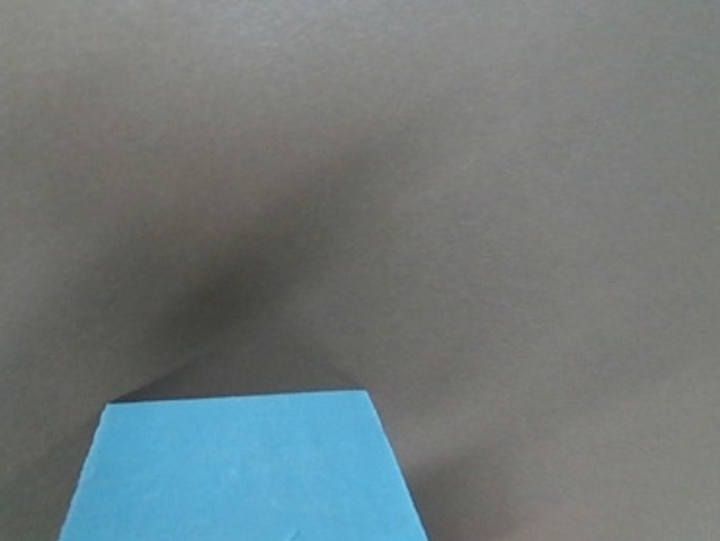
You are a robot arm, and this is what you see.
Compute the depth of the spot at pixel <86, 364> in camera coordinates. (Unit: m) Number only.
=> 0.163
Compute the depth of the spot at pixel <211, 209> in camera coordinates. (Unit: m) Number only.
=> 0.159
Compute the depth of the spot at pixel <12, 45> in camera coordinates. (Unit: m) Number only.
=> 0.144
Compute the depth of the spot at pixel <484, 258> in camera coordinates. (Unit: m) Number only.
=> 0.171
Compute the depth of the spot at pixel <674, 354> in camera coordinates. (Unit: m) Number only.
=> 0.186
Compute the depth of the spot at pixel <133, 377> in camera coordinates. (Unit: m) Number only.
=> 0.166
